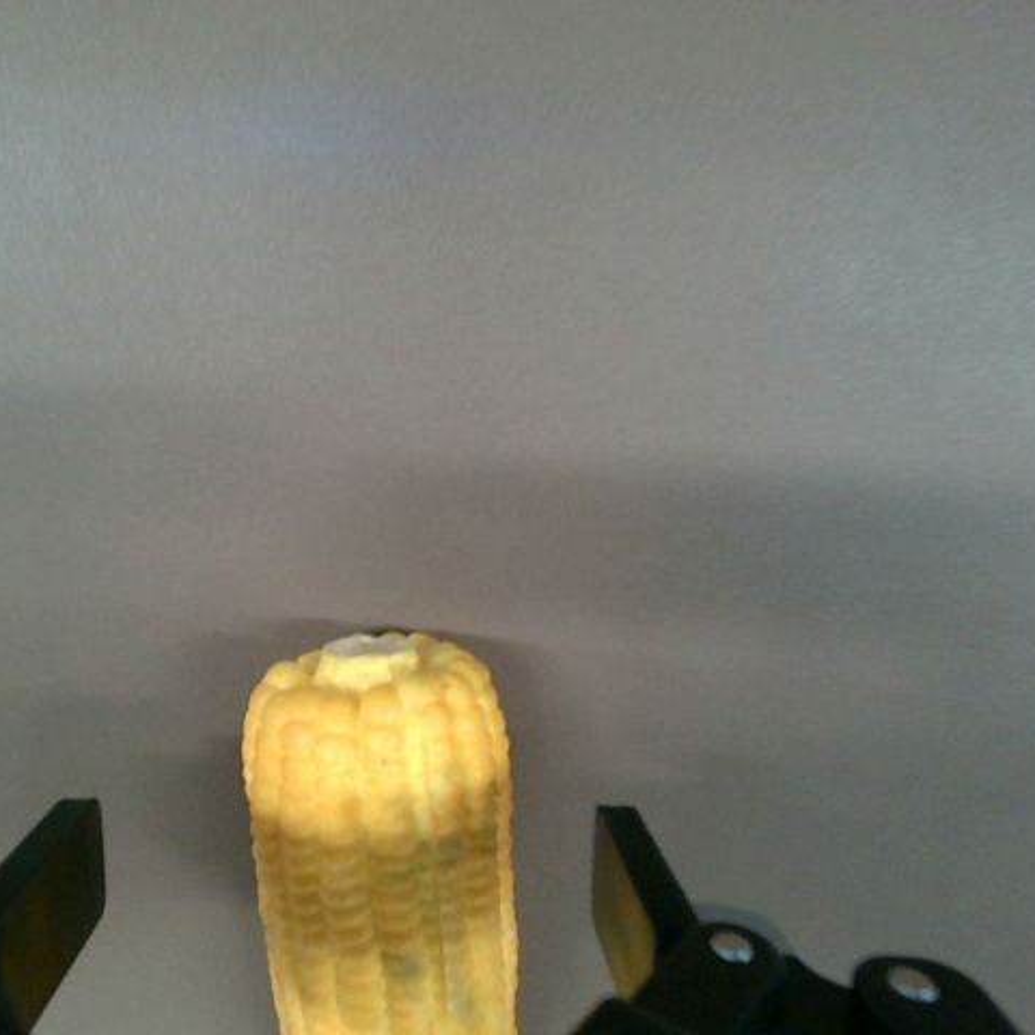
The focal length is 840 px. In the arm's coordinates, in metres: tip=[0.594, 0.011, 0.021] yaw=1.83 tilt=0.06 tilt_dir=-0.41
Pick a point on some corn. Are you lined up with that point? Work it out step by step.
Corn: pixel (380, 798)
Spot straight below the gripper: (355, 824)
Error right in the image: about 0.006 m
Error up in the image: about 0.015 m
Image right, in the arm's axes = (cos(yaw), sin(yaw)) = (cos(1.83), sin(1.83)) = (-0.256, 0.967)
Image up, in the arm's axes = (-sin(yaw), cos(yaw)) = (-0.967, -0.256)
Move = error right * image right + error up * image up = 0.006 * (-0.256, 0.967) + 0.015 * (-0.967, -0.256) = (-0.016, 0.002) m
New position = tip + move = (0.594, 0.011) + (-0.016, 0.002) = (0.578, 0.013) m
Length of the move = sqrt((-0.016)^2 + 0.002^2) = 0.016 m
Lined up (within 0.02 m)? 0.016 < 0.02, so yes
